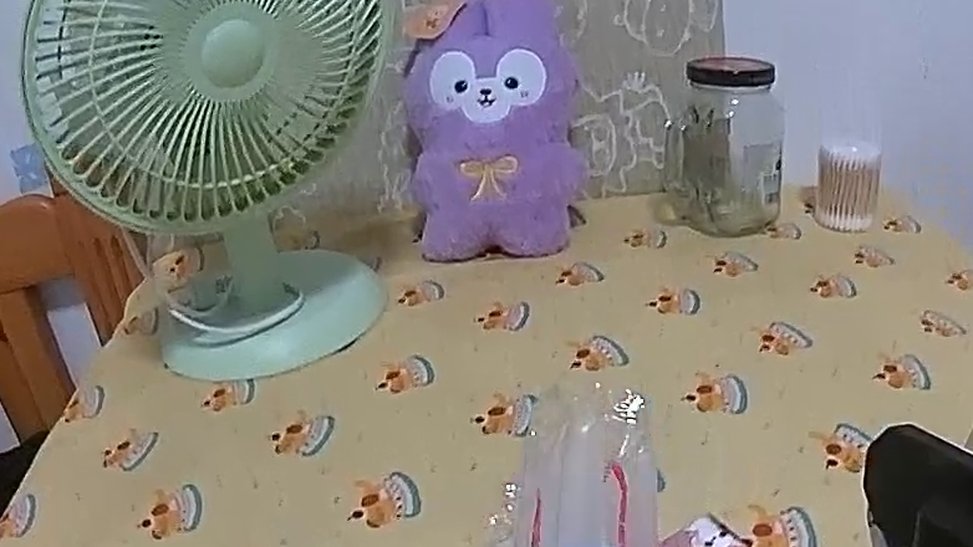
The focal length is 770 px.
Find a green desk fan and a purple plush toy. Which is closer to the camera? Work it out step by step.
Green desk fan: pixel (214, 102), depth ≈ 34.2 cm
Purple plush toy: pixel (495, 128), depth ≈ 55.8 cm
Compare the depths: 34.2 < 55.8
Closer: green desk fan
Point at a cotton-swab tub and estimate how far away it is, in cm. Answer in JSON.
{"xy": [847, 183], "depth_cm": 60.7}
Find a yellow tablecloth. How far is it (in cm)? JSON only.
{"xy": [436, 438], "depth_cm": 40.8}
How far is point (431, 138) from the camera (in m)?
0.57
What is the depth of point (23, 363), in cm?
64.7
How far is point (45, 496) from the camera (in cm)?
37.1
